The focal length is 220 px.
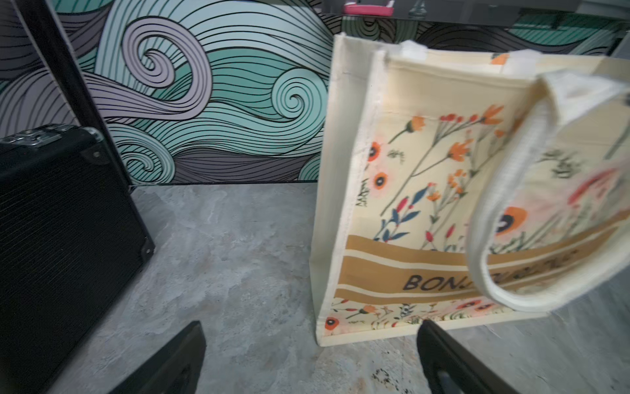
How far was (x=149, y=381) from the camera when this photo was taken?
0.062 metres

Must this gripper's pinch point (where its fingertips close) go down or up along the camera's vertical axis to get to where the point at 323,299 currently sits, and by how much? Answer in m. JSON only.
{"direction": "down", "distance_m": 0.056}

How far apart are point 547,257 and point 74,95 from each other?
0.755 metres

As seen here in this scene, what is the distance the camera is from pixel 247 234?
44.6 cm

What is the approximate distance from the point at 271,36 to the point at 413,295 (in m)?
0.495

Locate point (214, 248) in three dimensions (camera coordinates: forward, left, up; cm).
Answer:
(41.4, 18.1, -8.2)

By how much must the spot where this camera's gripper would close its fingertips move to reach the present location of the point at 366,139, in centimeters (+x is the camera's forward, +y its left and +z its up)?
(4.9, -3.6, 8.8)

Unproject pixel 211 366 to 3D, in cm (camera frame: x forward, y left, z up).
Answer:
(27.2, 12.3, -19.0)

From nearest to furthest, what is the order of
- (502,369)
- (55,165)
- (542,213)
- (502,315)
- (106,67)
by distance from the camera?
(542,213) < (55,165) < (502,369) < (502,315) < (106,67)

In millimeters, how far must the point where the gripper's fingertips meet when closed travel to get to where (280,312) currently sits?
259

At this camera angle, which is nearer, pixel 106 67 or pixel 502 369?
pixel 502 369

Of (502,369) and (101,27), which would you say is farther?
(101,27)

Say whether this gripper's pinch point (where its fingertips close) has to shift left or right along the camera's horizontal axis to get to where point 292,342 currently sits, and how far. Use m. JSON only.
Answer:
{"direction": "left", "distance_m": 0.025}

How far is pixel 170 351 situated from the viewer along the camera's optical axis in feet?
0.239

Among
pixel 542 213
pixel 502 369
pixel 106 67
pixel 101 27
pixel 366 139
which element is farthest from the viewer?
pixel 106 67

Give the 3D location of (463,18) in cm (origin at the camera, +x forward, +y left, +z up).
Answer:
(33.3, -23.1, 25.9)

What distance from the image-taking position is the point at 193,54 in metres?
0.443

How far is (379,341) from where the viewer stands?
30.2 cm

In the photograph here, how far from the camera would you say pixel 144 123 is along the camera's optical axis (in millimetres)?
502

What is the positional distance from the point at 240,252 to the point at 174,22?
422 millimetres

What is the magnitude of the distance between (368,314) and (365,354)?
5.6 centimetres

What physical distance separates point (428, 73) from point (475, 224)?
0.106 m

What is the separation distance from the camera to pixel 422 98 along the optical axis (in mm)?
140

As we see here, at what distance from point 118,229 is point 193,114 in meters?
0.301

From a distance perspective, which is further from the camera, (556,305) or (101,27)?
(101,27)

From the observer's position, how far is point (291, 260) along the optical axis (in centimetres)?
40.3

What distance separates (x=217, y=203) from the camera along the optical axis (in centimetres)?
51.2
